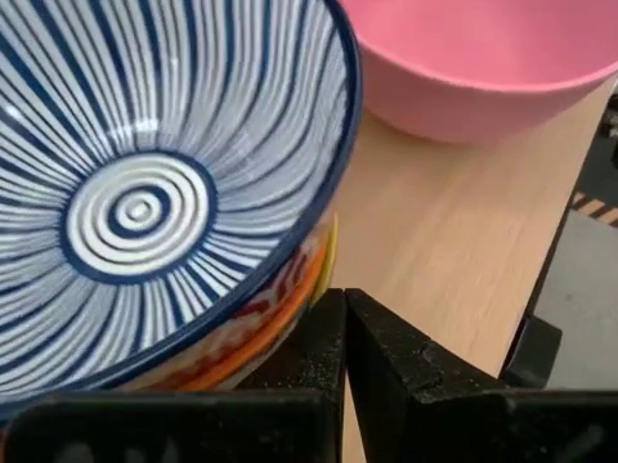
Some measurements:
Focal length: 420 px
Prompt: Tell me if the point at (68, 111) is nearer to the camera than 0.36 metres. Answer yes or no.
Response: yes

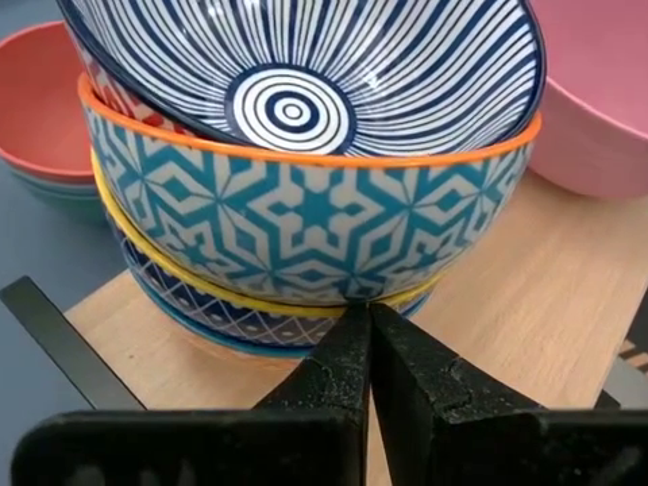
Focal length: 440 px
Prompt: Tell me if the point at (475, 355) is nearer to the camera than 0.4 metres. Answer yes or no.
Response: yes

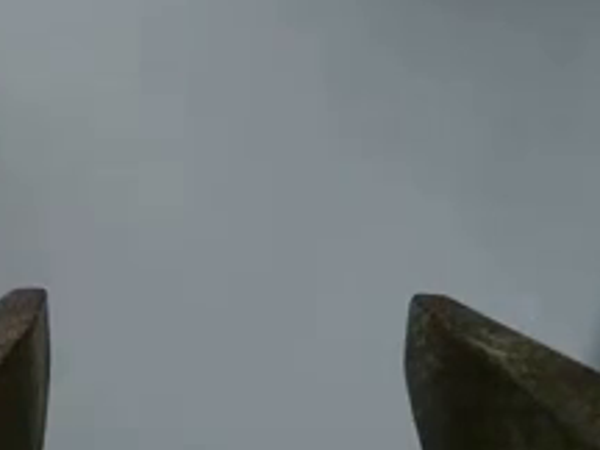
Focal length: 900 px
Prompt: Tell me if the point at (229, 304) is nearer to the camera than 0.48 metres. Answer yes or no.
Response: yes

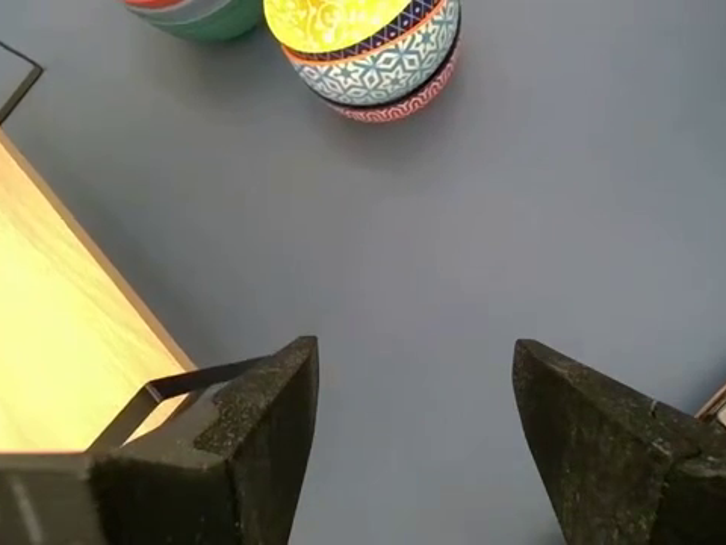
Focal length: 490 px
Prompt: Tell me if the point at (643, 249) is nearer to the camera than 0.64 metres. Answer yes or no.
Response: yes

